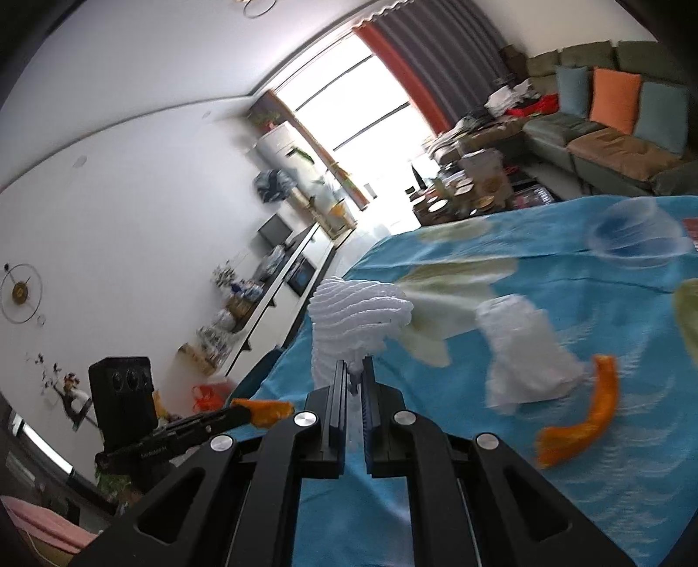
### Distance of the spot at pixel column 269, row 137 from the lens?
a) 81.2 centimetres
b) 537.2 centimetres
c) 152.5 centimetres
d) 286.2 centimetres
d

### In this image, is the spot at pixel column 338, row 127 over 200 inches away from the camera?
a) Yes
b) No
b

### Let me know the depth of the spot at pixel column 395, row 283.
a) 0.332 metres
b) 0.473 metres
a

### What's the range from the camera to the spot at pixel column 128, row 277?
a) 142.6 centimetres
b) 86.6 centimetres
a

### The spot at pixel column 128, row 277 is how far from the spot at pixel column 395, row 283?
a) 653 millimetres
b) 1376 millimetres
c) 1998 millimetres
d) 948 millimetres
c

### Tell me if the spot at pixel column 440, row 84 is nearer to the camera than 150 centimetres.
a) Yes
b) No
b

